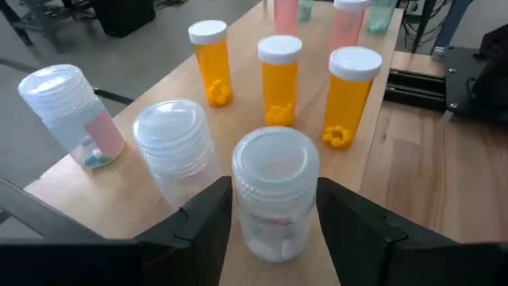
Q: How should the gripper move sideways to line up with the pink bottle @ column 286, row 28: to the left or to the right?
A: Right.
Q: Tell me whether the pink bottle has to head closer to the camera or farther from the camera to reach the white cap @ column 355, row 60.
A: Closer.
Q: Would the white cap @ column 355, row 60 be described as being to the right of the gripper?
A: Yes.
Q: robot gripper, reach the white cap @ column 355, row 60: which vertical image direction?
A: Up.
